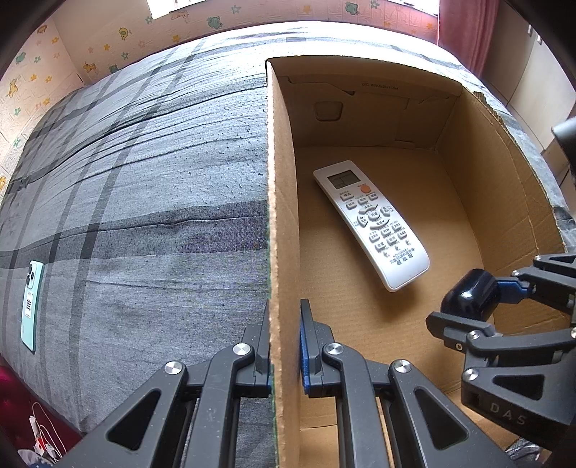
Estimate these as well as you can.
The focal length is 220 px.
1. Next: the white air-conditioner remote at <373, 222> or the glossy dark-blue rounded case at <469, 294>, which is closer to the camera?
the glossy dark-blue rounded case
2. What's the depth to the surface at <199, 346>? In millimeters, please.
164 millimetres
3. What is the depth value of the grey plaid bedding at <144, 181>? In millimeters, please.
250 millimetres
